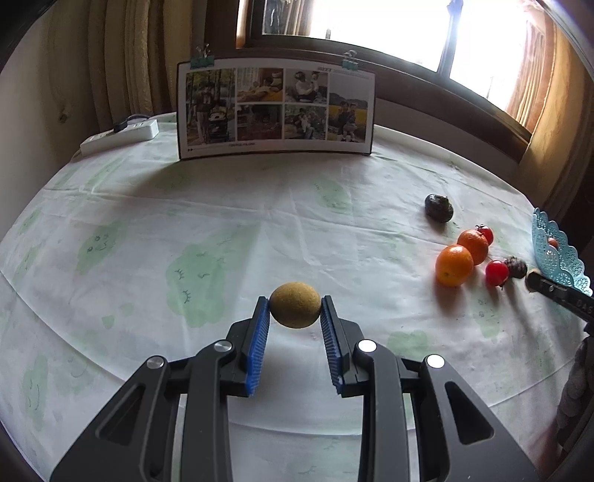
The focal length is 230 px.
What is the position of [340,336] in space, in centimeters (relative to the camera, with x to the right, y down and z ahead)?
(1.7, 3.5, 8.1)

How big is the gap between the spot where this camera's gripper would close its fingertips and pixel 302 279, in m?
0.038

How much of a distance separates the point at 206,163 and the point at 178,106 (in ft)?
0.314

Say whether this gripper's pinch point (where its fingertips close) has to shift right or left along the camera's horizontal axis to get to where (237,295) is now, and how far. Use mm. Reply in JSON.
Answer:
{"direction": "left", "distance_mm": 39}

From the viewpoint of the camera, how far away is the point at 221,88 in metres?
0.240

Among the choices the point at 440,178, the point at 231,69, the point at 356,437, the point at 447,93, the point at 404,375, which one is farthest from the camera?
the point at 447,93

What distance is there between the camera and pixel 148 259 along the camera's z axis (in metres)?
0.161

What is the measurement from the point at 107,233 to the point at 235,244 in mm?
142

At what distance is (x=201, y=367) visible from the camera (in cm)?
6.1

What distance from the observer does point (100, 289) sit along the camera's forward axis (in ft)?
0.440

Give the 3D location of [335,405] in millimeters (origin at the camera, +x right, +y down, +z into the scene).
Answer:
(24, 93, 108)

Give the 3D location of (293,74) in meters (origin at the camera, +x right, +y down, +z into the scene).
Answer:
(-0.002, -0.237, 0.252)

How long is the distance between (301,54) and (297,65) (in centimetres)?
43.1

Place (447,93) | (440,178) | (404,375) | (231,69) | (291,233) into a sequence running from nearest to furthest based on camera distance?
(404,375) < (291,233) < (231,69) < (440,178) < (447,93)

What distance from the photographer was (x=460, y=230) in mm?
238

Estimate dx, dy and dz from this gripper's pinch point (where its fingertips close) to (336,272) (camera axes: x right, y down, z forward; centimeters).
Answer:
(3.2, -1.4, 4.4)

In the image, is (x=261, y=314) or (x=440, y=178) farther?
(x=440, y=178)

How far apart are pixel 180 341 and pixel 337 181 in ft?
0.779

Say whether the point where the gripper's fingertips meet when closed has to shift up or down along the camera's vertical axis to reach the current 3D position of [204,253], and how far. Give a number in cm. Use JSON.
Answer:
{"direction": "up", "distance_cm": 2.8}

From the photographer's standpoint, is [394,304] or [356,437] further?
[394,304]

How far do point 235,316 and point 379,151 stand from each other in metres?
0.357

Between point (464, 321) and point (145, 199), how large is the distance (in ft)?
1.117

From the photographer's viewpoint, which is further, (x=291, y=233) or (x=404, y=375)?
(x=291, y=233)

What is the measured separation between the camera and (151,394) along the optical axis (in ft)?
0.151

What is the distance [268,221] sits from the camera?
0.678 feet

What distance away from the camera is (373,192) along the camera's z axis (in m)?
0.261

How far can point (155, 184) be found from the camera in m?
0.234
